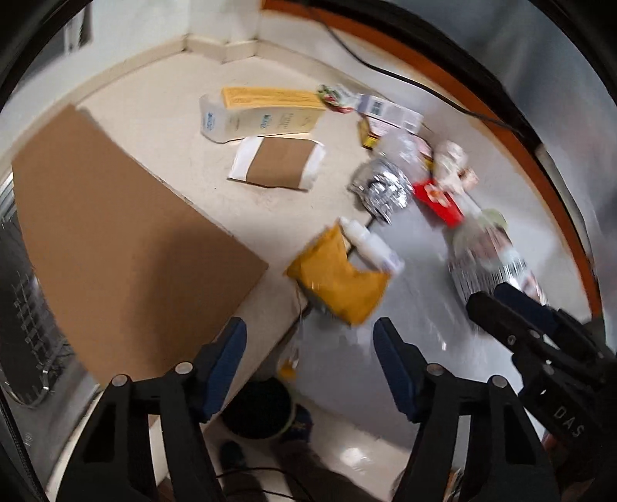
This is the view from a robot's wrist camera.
**the camera and the spot at pixel (x=143, y=262) more than 8 centimetres apart? Answer yes or no.**
Yes

**the depth at the spot at pixel (x=438, y=112)? (in centimeters)**
27.5 centimetres

**Guess how far the spot at pixel (x=435, y=108) is from the lens. (in centimeters)**
27.2 centimetres

**Out of the spot at pixel (x=357, y=98) and the spot at pixel (x=163, y=114), which one is the farther away?**
The spot at pixel (x=357, y=98)

**Check: the spot at pixel (x=318, y=206) nearer than 40 centimetres to camera? Answer yes or no.**
Yes

